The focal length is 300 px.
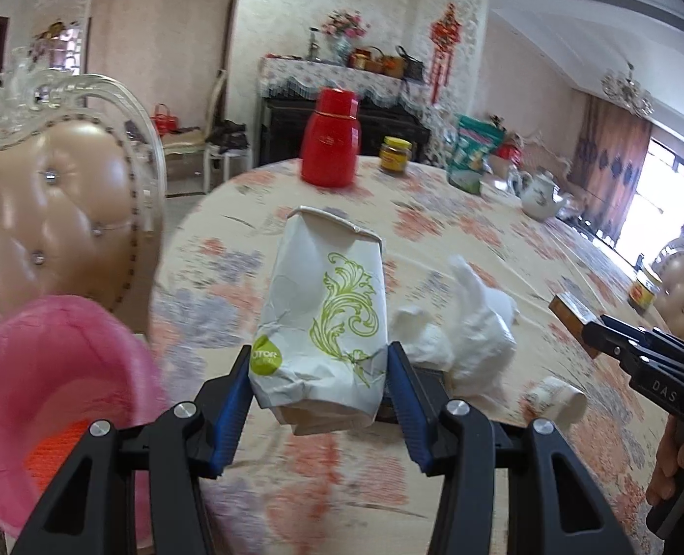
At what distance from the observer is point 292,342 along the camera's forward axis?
10.8 centimetres

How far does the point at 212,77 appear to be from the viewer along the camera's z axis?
287.4cm

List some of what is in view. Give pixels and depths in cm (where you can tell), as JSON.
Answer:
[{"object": "pink plastic bag", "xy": [53, 386]}, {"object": "table", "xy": [471, 229], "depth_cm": 64.7}, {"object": "padded beige chair", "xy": [34, 220]}, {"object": "crumpled white paper cup", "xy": [324, 323], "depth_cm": 11.6}]

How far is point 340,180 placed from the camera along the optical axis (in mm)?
693

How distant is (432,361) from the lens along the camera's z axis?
255mm

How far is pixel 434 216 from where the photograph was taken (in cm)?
66.7

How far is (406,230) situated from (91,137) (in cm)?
59.6

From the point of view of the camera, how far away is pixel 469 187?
90.1cm

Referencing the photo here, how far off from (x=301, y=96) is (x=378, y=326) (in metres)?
2.49

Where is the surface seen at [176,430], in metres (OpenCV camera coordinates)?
(-0.043, 0.040, 0.064)

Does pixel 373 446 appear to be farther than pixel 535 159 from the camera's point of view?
No

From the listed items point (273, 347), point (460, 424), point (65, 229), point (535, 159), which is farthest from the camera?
point (535, 159)

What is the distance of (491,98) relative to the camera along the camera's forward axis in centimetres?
320.3

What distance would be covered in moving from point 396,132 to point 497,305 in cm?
255.9

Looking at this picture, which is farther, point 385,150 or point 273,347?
point 385,150

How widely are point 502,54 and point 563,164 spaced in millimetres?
2379

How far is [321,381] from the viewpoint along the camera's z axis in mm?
101

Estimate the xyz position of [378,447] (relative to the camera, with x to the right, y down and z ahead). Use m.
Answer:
(0.032, 0.140, 0.221)
